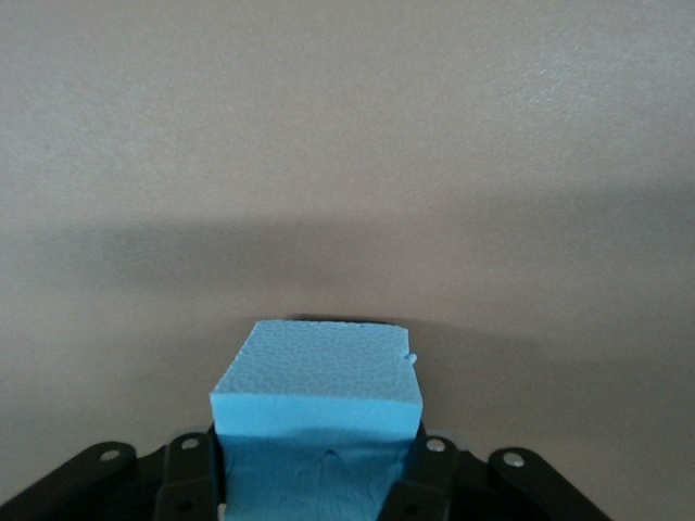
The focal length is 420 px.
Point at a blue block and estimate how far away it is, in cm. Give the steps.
Location: (317, 401)
Edges: (214, 420), (419, 420)
Apparent size = 419 - 214 = 205 px
Real size: about 5.9 cm
Distance from the camera = focal length * real size / apparent size = 420 * 5.9 / 205 = 12.1 cm
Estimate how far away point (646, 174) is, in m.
0.148
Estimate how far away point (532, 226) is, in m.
0.155
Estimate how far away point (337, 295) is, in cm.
16.8
